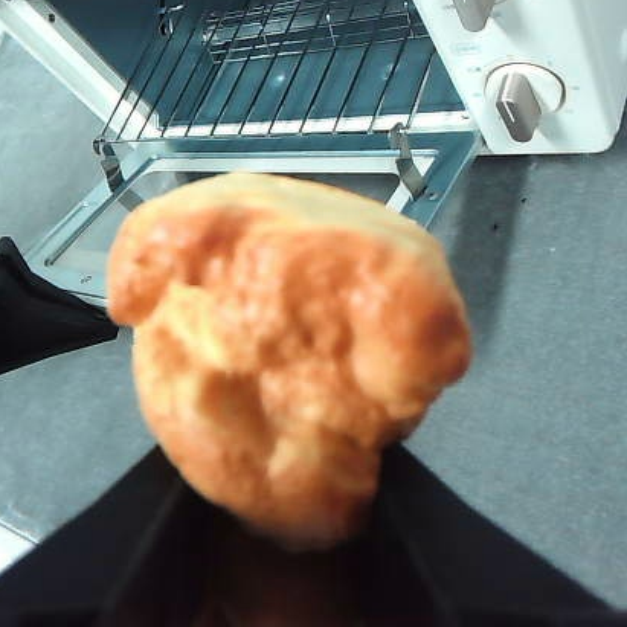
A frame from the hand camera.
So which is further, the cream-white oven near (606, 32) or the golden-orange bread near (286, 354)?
The cream-white oven is more distant.
